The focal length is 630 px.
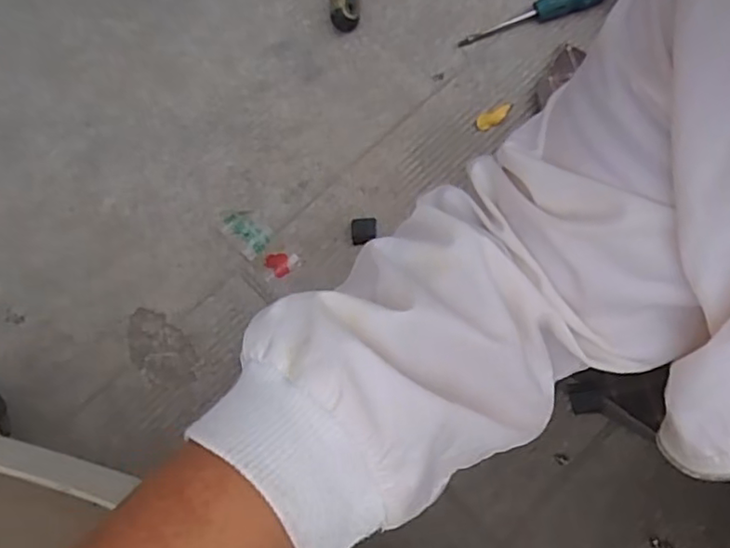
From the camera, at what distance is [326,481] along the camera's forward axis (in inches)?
8.24

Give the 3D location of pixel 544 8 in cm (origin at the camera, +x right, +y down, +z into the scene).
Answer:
(21.7, -31.8, 72.3)

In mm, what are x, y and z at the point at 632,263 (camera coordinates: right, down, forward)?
(104, -4, 232)

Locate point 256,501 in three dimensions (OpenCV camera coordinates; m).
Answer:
(-0.031, 0.068, 0.197)

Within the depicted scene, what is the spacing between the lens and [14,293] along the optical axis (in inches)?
28.91

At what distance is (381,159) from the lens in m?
0.717

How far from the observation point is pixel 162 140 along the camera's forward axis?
75.3cm

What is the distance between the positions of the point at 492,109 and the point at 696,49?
55.3 cm

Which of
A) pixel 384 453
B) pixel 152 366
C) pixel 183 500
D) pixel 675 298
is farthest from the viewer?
pixel 152 366

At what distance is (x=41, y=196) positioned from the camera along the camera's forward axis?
755 millimetres

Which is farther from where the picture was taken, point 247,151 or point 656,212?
point 247,151

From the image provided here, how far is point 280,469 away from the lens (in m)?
0.201

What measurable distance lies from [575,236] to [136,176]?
0.620 meters

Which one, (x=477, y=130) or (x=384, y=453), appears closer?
(x=384, y=453)

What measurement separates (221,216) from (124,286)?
12.7cm

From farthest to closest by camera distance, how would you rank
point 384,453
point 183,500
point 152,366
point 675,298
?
point 152,366
point 675,298
point 384,453
point 183,500

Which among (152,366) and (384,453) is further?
(152,366)

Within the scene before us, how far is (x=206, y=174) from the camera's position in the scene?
73.7 centimetres

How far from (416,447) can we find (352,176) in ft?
1.726

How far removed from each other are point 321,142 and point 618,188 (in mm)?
543

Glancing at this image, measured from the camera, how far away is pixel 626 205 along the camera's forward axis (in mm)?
215

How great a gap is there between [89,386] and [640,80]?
647mm

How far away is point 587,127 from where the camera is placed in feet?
0.747
